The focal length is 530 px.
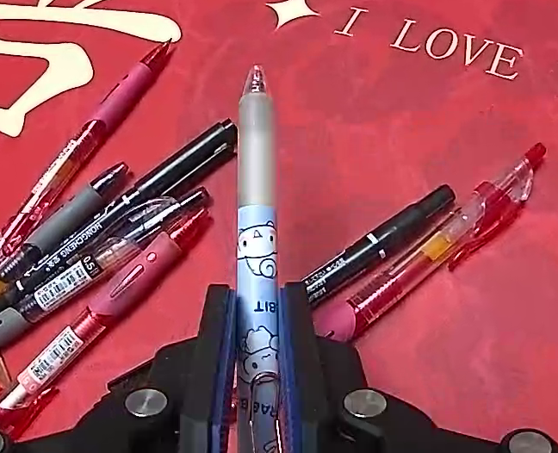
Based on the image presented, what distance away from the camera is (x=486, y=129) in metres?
0.186

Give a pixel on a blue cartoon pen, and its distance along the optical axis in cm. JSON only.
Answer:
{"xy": [257, 195], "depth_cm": 13.4}

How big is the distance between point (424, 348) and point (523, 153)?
0.080 m

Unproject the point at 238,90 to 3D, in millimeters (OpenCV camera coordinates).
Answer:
(-18, -59, 225)

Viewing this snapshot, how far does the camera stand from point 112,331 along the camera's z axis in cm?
18.7

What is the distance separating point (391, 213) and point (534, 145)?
0.191ft

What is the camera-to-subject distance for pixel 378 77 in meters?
0.210

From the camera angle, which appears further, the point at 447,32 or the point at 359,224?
the point at 447,32

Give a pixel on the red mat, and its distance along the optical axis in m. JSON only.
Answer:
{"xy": [554, 263], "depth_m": 0.159}

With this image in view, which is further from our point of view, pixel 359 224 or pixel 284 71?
pixel 284 71

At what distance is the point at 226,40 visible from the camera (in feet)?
0.792

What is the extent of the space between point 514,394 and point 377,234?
69 mm

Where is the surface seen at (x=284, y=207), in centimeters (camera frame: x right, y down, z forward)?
(0.2, -0.7, 19.4)

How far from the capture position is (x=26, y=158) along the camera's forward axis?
0.240 meters

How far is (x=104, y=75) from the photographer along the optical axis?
0.254 meters

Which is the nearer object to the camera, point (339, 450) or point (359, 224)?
point (339, 450)

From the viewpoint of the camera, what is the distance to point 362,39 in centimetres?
22.1

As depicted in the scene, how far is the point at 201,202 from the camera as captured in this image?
0.197m

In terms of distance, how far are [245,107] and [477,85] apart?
106mm
